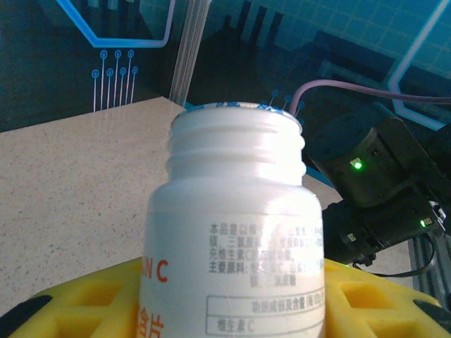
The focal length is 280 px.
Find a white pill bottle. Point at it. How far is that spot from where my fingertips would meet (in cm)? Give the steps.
Where the fingertips would meet: pixel (229, 269), depth ≈ 9.3 cm
White pill bottle: pixel (234, 253), depth ≈ 5.4 cm
Ahead = object depth − fingertip depth = 5.4 − 9.3 = -3.9 cm
Right of the fingertips ≈ 0.0 cm
Down from the fingertips ≈ -1.8 cm
Total distance = √(ahead² + right² + down²) = √((-3.9)² + 0.0² + (-1.8)²) = 4.3 cm
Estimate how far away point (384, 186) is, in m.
0.211
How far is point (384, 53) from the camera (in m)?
0.563
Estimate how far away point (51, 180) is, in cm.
40.7
